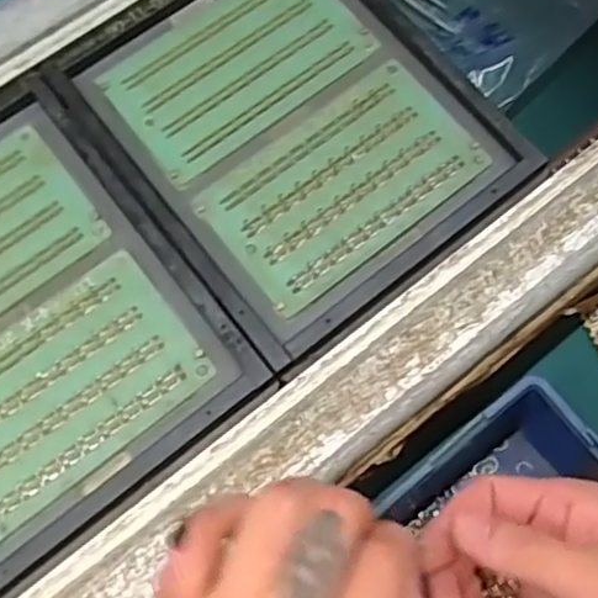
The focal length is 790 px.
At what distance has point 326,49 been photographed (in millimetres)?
443

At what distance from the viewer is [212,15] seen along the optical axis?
0.457 m

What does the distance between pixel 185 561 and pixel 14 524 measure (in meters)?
0.156

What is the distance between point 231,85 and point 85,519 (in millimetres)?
238

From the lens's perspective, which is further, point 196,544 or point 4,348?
point 4,348

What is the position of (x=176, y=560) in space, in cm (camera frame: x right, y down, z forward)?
(-3.9, 8.4, 26.5)

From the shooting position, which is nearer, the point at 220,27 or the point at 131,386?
the point at 131,386

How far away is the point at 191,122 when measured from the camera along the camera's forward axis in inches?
17.21

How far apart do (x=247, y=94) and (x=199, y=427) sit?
7.27 inches

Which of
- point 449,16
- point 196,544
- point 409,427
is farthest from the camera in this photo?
point 449,16

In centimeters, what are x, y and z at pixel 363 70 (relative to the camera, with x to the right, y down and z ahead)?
(3.6, -12.8, 43.5)

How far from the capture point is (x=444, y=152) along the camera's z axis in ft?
1.364

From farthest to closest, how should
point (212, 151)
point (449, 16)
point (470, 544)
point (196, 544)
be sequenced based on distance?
point (449, 16), point (212, 151), point (470, 544), point (196, 544)

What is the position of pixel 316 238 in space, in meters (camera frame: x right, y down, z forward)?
(0.010, -0.032, 0.410)

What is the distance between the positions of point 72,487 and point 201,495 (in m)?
0.064

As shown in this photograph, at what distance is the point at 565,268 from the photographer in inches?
15.04

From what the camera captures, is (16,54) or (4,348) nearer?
(4,348)

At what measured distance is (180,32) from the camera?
45.6cm

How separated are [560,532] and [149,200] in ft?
0.837

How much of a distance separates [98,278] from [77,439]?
0.266 feet

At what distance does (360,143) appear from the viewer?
0.421 metres

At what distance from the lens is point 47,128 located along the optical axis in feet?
1.443

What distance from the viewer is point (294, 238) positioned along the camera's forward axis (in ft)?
1.344
